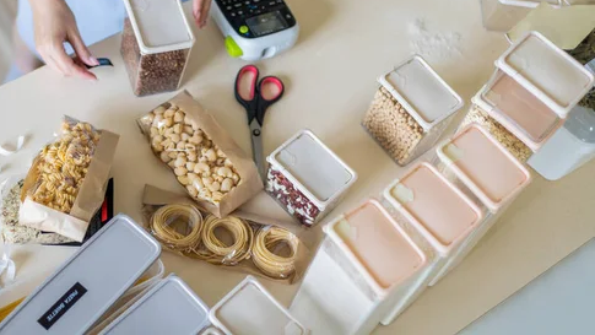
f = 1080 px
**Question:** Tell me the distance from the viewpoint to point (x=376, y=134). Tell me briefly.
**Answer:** The camera is separated from point (x=376, y=134) by 1.61 metres.

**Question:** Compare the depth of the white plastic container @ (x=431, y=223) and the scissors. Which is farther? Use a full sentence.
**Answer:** Between the white plastic container @ (x=431, y=223) and the scissors, the more distant from the lens is the scissors.

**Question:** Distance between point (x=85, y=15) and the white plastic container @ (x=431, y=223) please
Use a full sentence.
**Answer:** The straight-line distance between point (x=85, y=15) and the white plastic container @ (x=431, y=223) is 0.82 metres.

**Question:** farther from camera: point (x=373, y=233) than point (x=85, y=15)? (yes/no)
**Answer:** no

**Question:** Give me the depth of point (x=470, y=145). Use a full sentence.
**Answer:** In this image, the depth of point (x=470, y=145) is roughly 1.38 metres.

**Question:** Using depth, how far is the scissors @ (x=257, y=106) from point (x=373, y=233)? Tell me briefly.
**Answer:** Straight-line distance, the scissors @ (x=257, y=106) to point (x=373, y=233): 0.38 metres.

